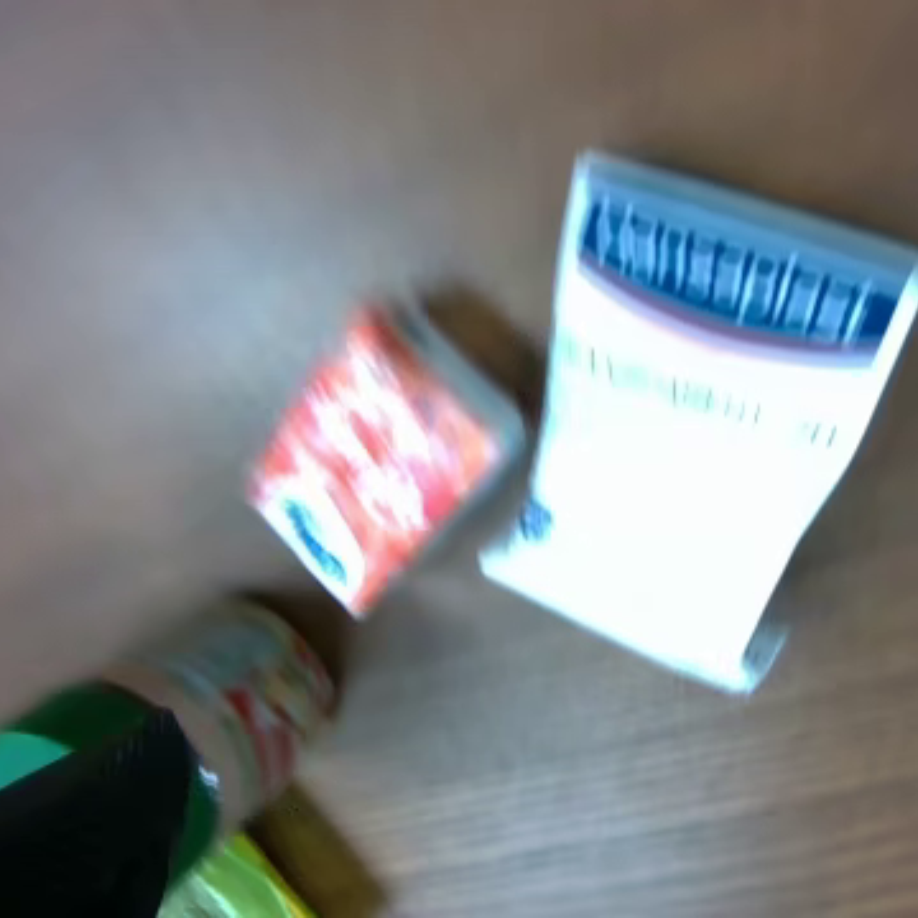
the red packet located at (401, 429) approach depth from fingertips (m)	0.12
the red packet located at (401, 429) left/right of gripper	left
